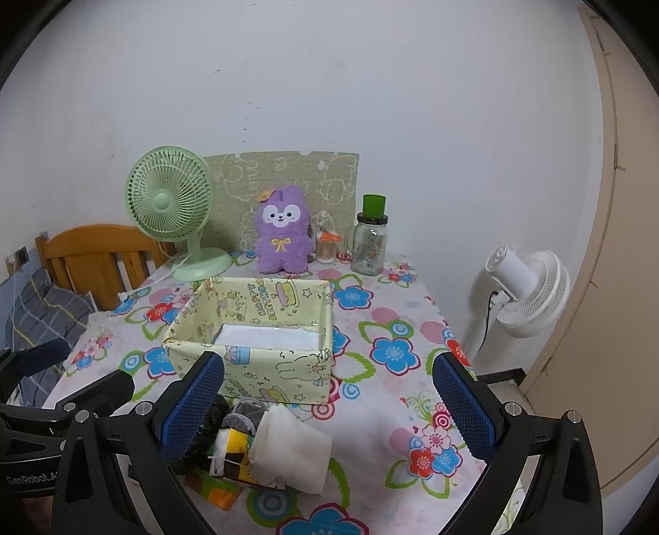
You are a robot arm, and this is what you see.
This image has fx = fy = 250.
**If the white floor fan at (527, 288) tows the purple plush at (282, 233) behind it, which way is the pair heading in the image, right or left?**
right

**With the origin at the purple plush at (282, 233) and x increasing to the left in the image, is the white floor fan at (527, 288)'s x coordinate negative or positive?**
negative

